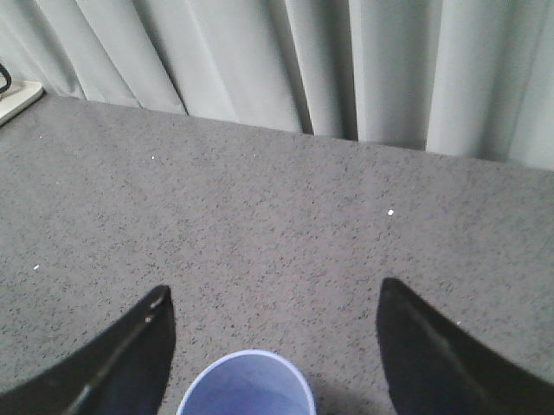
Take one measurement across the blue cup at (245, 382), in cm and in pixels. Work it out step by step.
Actual size ~ 6.5 cm
Endpoints: (193, 382), (306, 382)
Size in pixels = 306 - 193 = 113 px
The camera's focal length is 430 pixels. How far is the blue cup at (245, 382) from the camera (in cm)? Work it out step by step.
Distance from the camera = focal length * actual size / size in pixels = 430 * 6.5 / 113 = 24.7 cm
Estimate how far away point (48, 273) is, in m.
0.478
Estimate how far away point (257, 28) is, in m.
0.486
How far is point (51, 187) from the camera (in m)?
0.600
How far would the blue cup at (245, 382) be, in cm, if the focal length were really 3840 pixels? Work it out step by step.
Distance from the camera = focal length * actual size / size in pixels = 3840 * 6.5 / 113 = 220.9 cm
